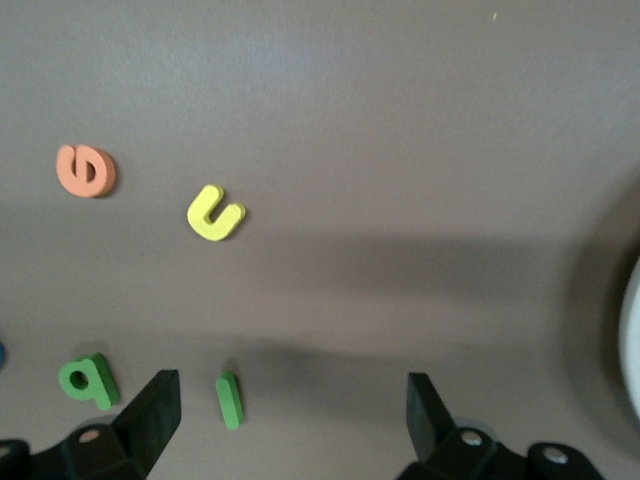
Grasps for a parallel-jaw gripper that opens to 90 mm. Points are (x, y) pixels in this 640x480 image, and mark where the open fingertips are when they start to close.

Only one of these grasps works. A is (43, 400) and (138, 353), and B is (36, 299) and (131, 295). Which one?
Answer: A

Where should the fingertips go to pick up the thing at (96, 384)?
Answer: [[53, 390], [127, 372]]

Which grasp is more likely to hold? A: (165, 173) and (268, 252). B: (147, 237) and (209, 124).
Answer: A

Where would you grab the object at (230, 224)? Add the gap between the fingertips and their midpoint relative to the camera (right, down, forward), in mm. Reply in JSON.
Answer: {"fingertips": [[181, 184], [252, 242]], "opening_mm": 46, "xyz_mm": [-54, -14, 198]}

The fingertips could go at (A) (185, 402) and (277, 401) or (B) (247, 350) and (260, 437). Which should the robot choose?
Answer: A

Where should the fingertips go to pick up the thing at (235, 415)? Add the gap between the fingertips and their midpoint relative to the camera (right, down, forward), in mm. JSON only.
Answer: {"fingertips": [[203, 399], [257, 395]], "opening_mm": 31, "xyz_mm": [-52, 88, 218]}

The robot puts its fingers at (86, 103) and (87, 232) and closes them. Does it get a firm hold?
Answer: Yes

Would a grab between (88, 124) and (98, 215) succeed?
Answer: Yes

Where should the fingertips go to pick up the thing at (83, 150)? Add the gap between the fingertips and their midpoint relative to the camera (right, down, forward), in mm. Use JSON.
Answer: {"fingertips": [[84, 123], [96, 215]], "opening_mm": 47, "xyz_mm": [-118, -36, 196]}

